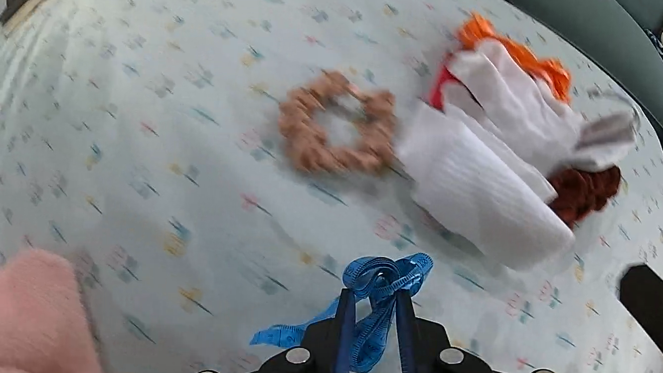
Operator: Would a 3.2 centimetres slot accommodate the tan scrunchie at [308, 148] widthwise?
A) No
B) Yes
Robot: A
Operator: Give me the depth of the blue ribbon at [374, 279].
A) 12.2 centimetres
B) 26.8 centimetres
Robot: A
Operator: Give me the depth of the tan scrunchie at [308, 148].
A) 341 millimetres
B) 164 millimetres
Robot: B
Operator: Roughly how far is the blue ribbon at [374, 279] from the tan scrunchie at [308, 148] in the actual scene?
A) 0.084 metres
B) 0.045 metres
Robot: A
